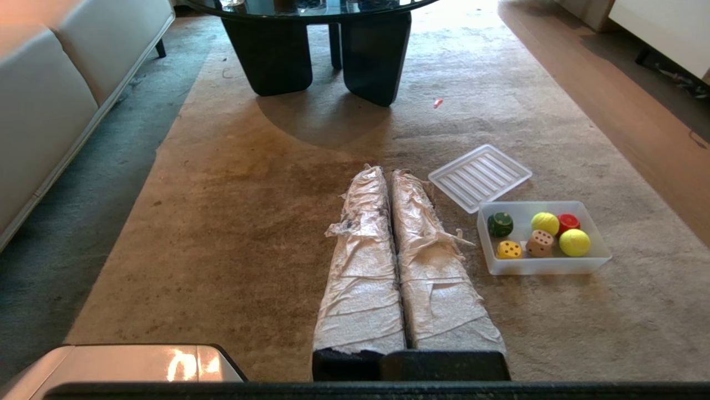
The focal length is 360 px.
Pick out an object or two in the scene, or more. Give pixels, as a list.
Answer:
- clear box (541, 265)

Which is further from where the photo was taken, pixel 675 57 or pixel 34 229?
pixel 675 57

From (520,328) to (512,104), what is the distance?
0.927 meters

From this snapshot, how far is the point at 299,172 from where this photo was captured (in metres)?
1.167

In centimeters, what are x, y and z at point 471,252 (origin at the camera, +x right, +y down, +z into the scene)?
(30.2, 12.9, 93.3)

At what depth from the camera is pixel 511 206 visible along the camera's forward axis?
0.979 meters

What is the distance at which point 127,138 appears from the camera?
1322 millimetres

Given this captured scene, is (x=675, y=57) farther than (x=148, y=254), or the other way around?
(x=675, y=57)

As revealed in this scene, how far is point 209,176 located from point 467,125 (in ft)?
3.013

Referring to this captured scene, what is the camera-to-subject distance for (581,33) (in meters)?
1.837

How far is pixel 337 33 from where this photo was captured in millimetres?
1561

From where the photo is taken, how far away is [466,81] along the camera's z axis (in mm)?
1524

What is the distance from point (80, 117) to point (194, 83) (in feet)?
2.014

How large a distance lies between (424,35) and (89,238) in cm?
170.8

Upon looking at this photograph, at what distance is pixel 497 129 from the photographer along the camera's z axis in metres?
1.285

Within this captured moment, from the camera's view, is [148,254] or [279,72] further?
[279,72]

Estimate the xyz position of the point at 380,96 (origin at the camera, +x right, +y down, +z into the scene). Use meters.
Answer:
(0.094, -0.412, 1.384)

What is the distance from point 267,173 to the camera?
46.12 inches
